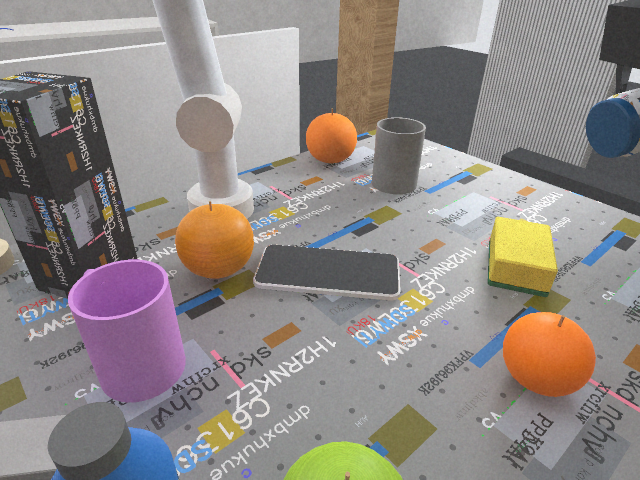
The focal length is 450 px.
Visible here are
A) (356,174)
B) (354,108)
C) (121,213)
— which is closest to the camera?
(121,213)

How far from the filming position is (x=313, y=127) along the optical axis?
2.320 feet

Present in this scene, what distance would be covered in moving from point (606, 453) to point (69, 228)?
1.554 feet

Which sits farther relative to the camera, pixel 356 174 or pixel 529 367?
pixel 356 174

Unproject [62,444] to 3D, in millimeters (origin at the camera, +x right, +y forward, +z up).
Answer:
(-107, 185, -85)

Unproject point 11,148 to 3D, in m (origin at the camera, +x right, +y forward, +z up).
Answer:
(-0.252, 0.365, 0.075)

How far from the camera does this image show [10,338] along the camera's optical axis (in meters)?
0.411

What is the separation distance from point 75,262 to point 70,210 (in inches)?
2.07

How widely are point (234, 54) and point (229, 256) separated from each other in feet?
2.127

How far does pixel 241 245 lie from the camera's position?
458mm

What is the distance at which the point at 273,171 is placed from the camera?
717mm

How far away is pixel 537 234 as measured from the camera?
0.506m

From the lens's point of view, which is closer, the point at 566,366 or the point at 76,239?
the point at 566,366

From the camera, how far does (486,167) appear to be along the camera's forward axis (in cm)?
74.4

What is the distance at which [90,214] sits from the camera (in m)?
0.425

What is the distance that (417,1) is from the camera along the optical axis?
15.166 feet

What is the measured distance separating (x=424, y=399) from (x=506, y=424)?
6.3 cm
